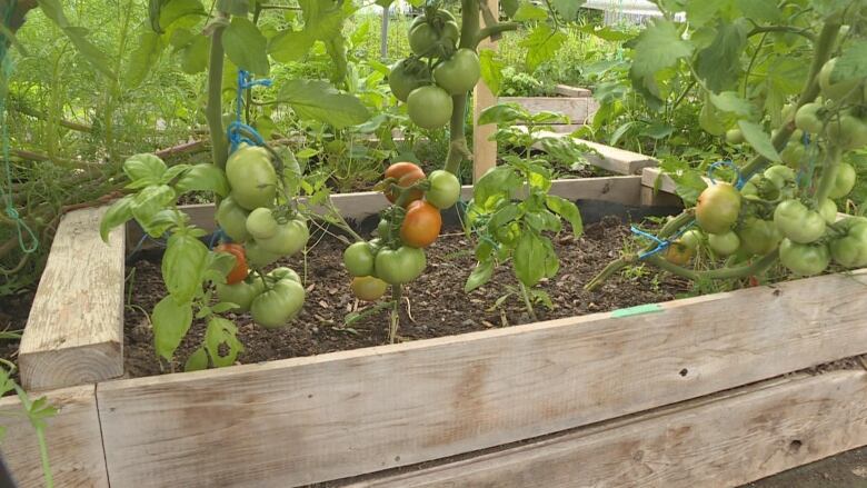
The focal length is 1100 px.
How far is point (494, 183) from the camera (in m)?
1.761
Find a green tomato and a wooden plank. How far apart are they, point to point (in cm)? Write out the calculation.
Green tomato: pixel (251, 177), depth ≈ 144.9 cm
Wooden plank: pixel (380, 202), depth ≈ 232.8 cm
Difference in the image plane ≈ 12.7 cm
Depth difference = 232.8 - 144.9 = 87.9 cm
Straight-line distance = √(difference in the image plane² + depth difference²) = √(12.7² + 87.9²) = 88.8 cm
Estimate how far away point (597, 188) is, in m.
2.553
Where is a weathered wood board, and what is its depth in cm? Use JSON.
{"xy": [77, 309], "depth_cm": 153.3}
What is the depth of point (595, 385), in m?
1.752
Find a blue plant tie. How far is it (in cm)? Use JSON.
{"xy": [238, 125], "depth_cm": 151.0}
